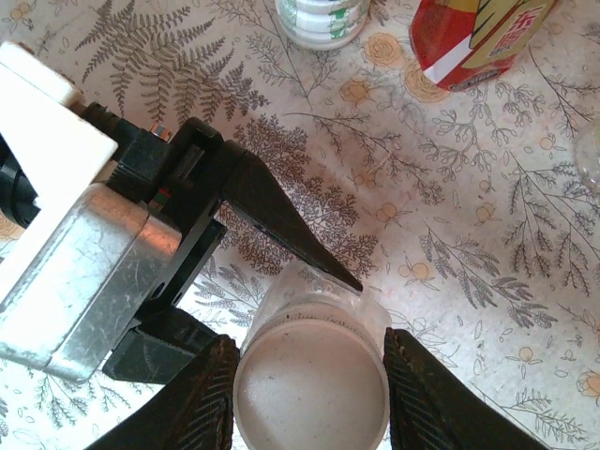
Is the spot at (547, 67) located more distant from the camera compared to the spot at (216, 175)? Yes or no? yes
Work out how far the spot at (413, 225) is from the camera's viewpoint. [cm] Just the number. 25.7
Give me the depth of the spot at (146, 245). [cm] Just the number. 8.0
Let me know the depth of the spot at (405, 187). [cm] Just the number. 26.0
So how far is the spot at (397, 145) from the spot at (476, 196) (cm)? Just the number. 6.7
